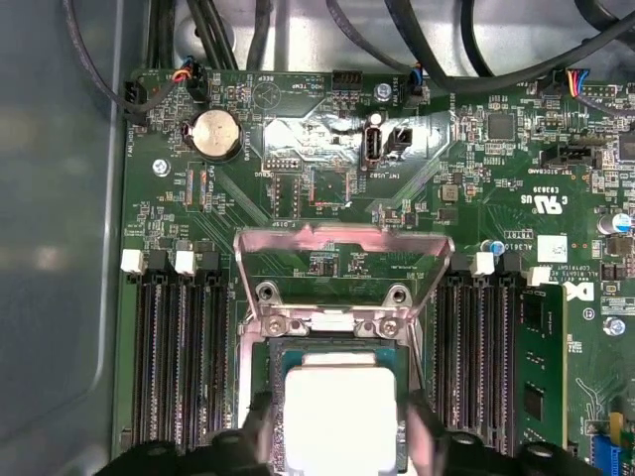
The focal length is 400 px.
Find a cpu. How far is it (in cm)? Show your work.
Position in the image: (339, 421)
Opposite edges: (283, 414), (397, 414)
Apparent size = 397 − 283 = 114 px
Physical size ≈ 4.2 cm
Distance from the camera = focal length × physical size ÷ apparent size = 400 × 4.2 ÷ 114 = 14.7 cm
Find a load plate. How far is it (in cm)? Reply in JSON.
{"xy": [342, 239], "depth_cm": 16.8}
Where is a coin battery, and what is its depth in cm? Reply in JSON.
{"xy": [216, 134], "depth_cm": 16.3}
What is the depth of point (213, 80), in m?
0.171
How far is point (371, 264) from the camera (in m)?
0.167
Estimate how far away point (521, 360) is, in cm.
15.7
